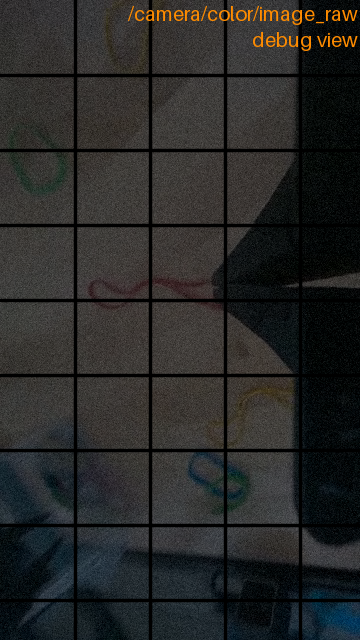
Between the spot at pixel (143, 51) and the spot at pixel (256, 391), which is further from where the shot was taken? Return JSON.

{"estimate": "spot at pixel (256, 391)"}

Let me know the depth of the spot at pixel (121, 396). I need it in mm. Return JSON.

{"estimate_mm": 356}

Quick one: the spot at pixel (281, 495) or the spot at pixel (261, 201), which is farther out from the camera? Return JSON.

{"estimate": "spot at pixel (281, 495)"}

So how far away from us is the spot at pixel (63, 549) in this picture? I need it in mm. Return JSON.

{"estimate_mm": 585}

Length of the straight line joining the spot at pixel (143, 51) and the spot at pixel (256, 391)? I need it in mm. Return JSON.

{"estimate_mm": 254}

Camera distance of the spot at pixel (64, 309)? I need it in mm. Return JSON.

{"estimate_mm": 344}

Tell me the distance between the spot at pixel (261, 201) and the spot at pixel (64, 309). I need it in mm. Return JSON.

{"estimate_mm": 230}

